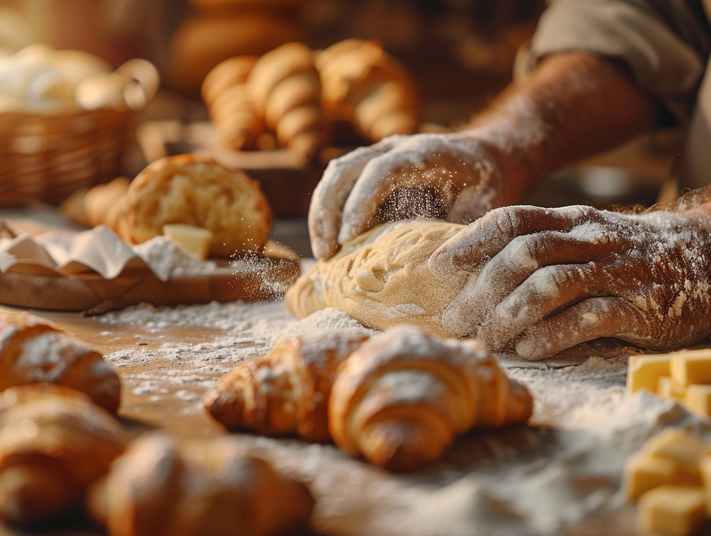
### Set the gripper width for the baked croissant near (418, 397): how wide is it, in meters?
About 0.076 meters

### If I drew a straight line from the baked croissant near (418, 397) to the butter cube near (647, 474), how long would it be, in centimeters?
About 12.4 centimeters

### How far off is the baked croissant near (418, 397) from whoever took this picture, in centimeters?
About 56.5 centimeters

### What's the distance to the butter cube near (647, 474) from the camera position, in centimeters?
About 53.4 centimeters

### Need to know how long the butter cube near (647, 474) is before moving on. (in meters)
About 0.028 meters

